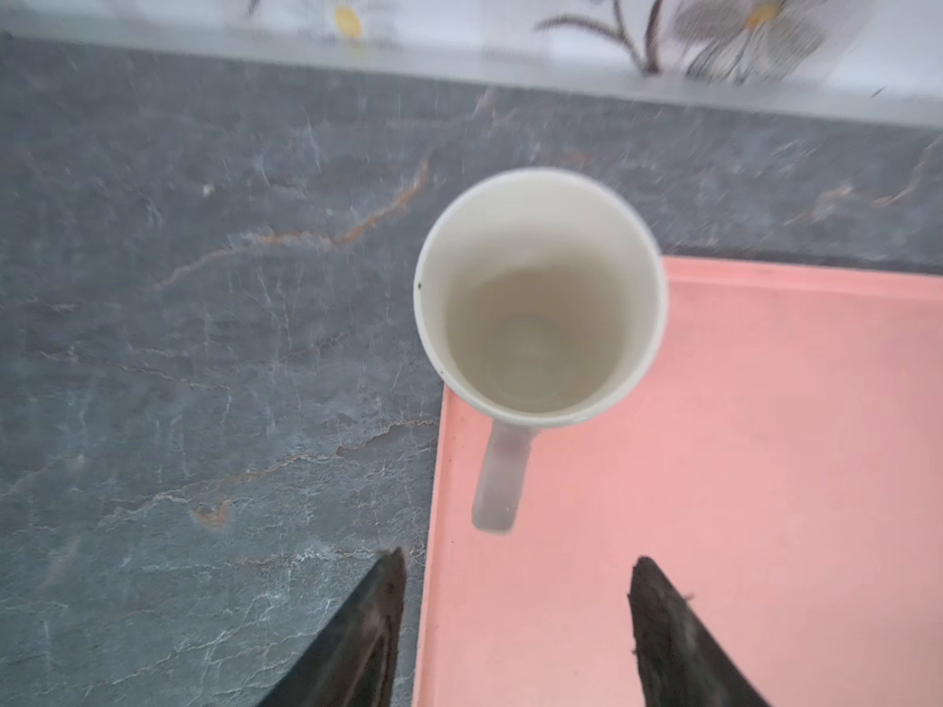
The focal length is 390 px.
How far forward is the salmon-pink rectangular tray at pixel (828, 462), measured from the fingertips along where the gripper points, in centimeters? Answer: 10.4
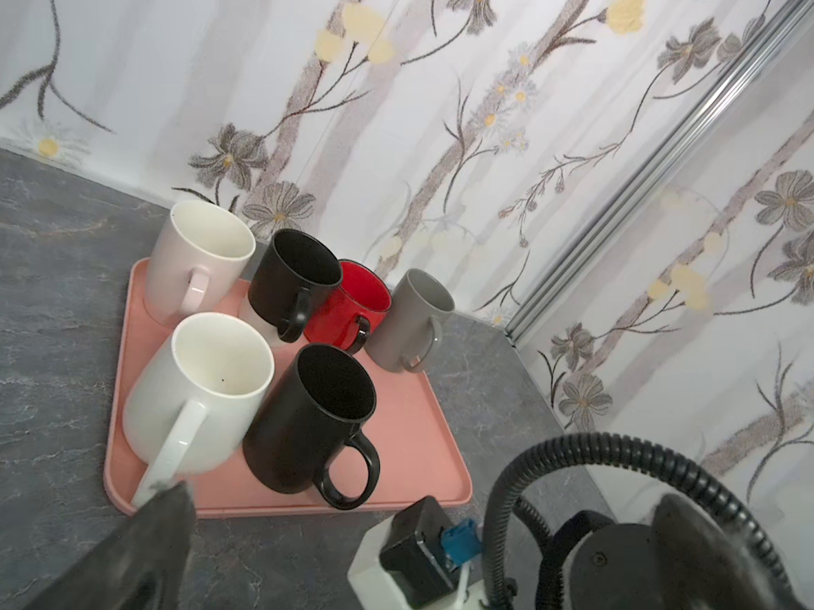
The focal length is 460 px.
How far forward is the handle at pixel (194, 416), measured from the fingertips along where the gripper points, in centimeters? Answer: 17.7
